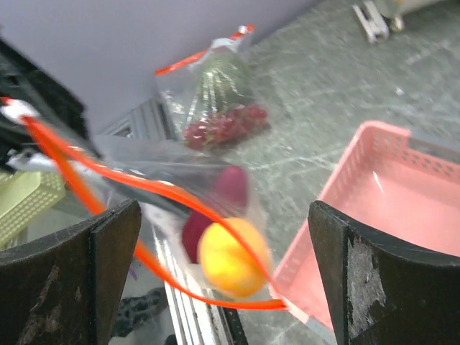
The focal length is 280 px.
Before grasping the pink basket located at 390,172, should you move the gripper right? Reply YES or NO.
YES
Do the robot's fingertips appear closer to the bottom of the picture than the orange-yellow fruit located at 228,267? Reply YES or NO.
NO
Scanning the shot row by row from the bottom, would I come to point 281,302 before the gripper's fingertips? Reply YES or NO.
YES
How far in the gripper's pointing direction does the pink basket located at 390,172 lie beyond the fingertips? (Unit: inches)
8.1 in
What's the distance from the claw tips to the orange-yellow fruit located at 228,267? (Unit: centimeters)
8.6 cm
